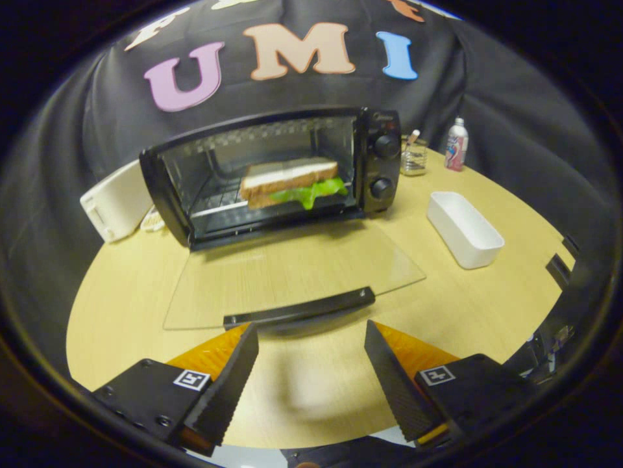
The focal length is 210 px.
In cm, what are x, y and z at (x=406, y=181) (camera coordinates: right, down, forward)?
(22.9, -14.9, 46.5)

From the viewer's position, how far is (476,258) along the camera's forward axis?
0.219m

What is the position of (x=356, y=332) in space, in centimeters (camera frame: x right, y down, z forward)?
(4.5, 11.2, 18.8)

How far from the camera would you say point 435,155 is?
2.235ft

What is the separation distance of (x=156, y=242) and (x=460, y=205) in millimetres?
565

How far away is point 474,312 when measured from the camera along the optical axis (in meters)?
0.181

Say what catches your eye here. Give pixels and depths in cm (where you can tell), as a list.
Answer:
- door handle [300,309]
- sandwich [291,183]: 24.0 cm

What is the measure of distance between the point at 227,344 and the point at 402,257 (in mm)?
242

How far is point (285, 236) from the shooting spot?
0.318 metres

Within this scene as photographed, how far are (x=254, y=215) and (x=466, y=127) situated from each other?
1.172m

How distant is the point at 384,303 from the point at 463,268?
13.9 cm

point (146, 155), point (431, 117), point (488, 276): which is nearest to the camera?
point (146, 155)

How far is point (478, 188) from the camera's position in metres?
0.442

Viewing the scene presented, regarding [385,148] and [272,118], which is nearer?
[272,118]

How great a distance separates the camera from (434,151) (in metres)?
0.723

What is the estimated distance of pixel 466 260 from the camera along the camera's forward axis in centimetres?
23.2

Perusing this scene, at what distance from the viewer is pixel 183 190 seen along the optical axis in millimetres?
261
